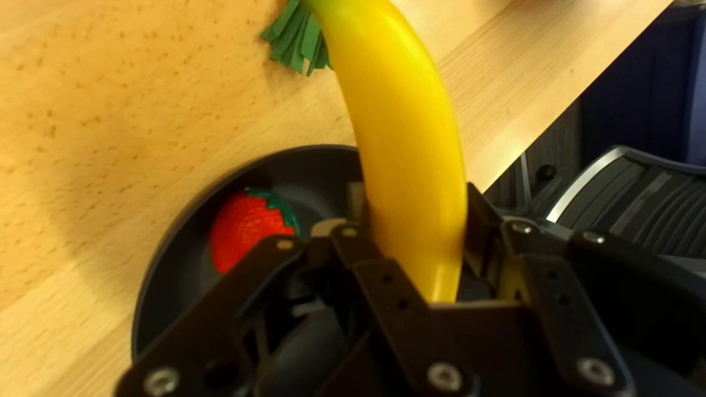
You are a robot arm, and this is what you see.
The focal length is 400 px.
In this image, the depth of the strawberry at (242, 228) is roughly 0.207 m.
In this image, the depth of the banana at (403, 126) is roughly 0.131 m.
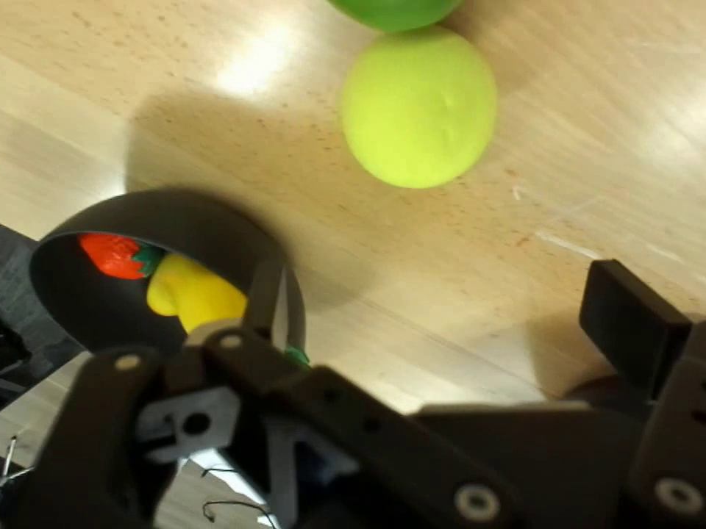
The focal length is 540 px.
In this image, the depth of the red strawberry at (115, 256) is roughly 0.316 m.
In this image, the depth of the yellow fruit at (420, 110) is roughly 0.195 m.
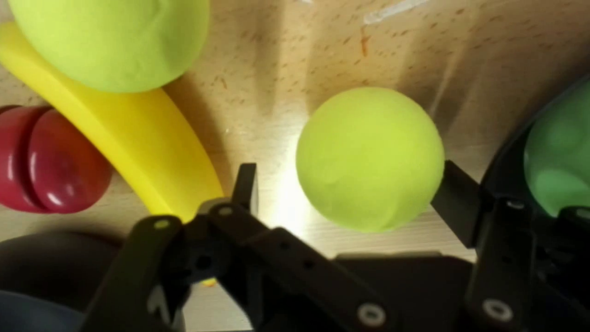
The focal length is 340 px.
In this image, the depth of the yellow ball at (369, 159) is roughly 0.117 m.
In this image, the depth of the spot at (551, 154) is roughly 0.148 m.
